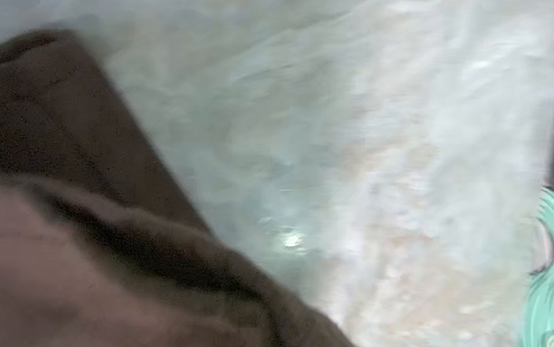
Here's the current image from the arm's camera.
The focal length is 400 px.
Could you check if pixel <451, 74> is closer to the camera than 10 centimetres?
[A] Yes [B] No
B
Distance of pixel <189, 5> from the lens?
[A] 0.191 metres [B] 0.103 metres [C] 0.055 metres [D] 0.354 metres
A
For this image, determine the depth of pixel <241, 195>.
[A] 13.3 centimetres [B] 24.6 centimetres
B
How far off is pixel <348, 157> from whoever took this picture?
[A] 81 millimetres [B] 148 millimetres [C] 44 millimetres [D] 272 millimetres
D
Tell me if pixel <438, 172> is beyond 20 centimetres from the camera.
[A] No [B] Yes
B
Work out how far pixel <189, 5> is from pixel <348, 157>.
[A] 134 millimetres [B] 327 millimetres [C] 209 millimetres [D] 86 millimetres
A
